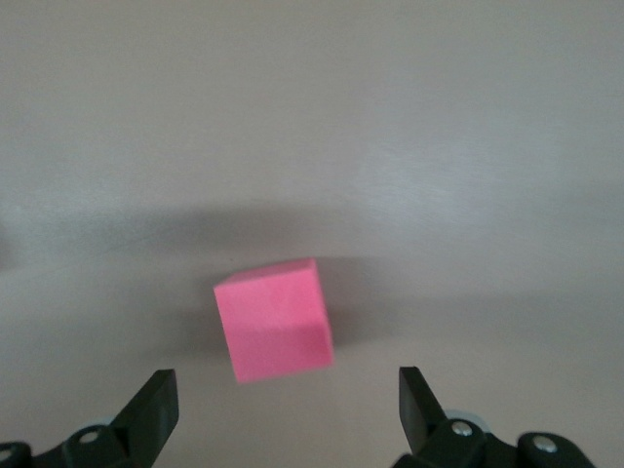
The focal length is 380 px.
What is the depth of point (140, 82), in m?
0.270
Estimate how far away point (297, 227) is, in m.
0.272
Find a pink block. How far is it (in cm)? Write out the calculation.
Location: (271, 306)
Edges: (224, 332), (325, 310)
Size in pixels = √((325 - 224)² + (332 - 310)²) = 103 px
True size ≈ 6.1 cm
Distance = focal length × true size / size in pixels = 380 × 6.1 / 103 = 22.5 cm
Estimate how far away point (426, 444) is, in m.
0.100
